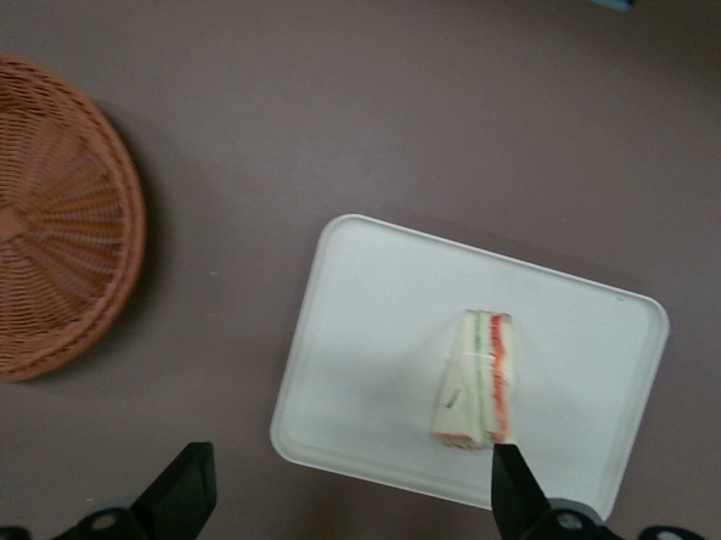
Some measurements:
### Before grasping the sandwich, should you move the gripper right? (yes/no)
Yes

### I'm trying to aim at the round brown wicker basket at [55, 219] — tell me the sideways and up/down shift.
313 mm to the left, 79 mm up

### How far does the hand have to reach forward to get level with the round brown wicker basket?
309 mm

### How far is the sandwich from me, looking through this camera?
482 mm

### How far away along the pointing direction is the cream tray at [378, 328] from the gripper fingertips?
324 mm

